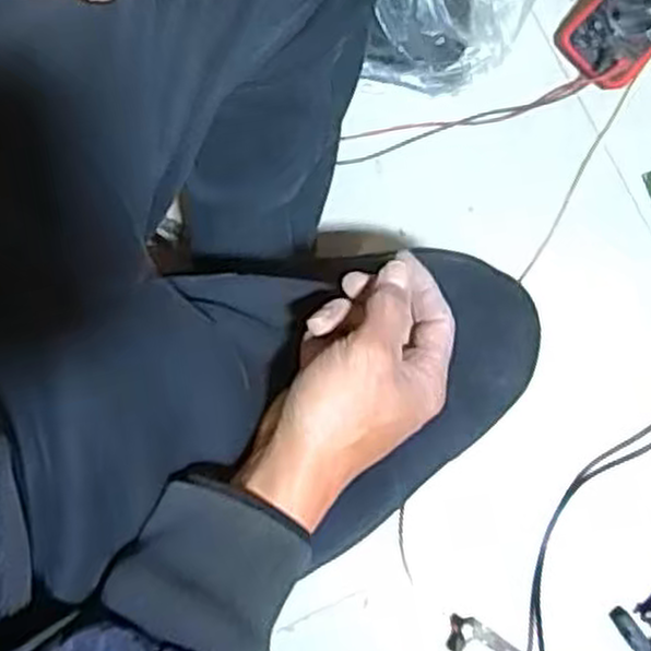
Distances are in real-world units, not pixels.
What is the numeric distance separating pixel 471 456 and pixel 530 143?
0.325m

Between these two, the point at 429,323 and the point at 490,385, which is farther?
the point at 490,385

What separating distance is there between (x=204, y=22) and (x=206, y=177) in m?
0.172

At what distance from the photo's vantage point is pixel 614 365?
0.850 metres

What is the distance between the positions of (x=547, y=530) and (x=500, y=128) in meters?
0.405

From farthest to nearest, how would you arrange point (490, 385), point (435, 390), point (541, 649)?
point (541, 649), point (490, 385), point (435, 390)

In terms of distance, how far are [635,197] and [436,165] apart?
208mm

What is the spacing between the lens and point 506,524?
0.854m

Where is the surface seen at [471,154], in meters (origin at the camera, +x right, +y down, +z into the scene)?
(0.155, -0.182, 0.876)

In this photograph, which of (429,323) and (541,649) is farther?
(541,649)

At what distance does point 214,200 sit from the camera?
2.105 feet

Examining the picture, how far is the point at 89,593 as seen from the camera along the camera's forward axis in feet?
1.424

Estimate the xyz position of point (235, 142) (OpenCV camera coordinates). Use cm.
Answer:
(-6.4, -13.1, 59.6)

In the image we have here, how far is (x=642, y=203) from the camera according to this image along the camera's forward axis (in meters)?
0.853

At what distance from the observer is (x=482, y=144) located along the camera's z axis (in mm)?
875

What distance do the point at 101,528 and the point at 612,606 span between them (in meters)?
0.572

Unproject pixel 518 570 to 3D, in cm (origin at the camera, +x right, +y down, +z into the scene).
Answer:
(18.6, 23.0, 84.9)

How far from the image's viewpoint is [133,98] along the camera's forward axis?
45.7 cm

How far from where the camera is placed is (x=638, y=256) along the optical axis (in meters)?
0.851

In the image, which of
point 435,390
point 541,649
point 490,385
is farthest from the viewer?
point 541,649

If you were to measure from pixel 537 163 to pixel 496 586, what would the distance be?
41.7 cm

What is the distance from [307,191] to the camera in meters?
0.640

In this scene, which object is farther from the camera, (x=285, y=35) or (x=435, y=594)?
(x=435, y=594)
